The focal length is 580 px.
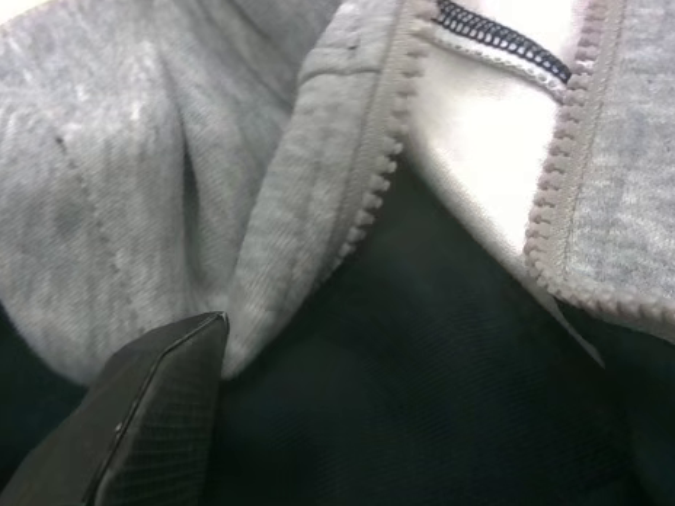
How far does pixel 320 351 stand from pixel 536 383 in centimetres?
3.6

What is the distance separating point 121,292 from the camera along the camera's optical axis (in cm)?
9.2

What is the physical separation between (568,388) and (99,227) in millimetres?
77

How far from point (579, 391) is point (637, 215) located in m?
0.030

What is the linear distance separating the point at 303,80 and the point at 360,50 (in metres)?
0.010

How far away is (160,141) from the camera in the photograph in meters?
0.091

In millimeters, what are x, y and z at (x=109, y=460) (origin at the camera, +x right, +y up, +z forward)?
(-25, -23, 62)

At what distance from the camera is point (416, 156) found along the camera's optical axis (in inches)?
3.92

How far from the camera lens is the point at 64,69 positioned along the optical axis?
0.094 m

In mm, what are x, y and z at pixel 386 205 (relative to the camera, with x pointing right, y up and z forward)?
(9, 8, 102)

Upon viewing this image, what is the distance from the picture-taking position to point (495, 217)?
97 millimetres

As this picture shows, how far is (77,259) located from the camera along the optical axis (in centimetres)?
8.9

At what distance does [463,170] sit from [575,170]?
1.9 centimetres

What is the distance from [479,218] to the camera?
9.8cm

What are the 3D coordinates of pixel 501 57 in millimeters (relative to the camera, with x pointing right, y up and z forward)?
(29, 35, 104)

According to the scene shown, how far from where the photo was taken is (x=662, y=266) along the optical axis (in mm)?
86

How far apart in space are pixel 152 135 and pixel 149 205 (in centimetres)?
1.1

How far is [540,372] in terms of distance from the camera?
8.9cm
